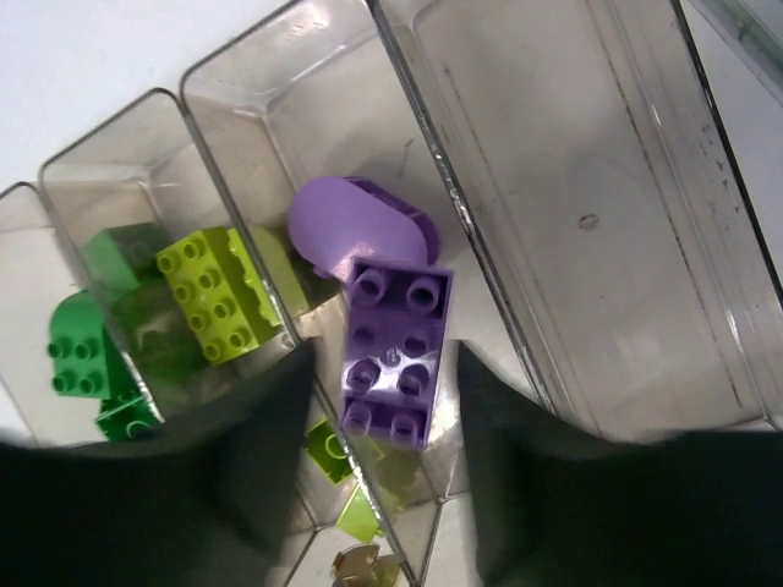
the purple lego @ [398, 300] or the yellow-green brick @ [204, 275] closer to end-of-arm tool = the purple lego
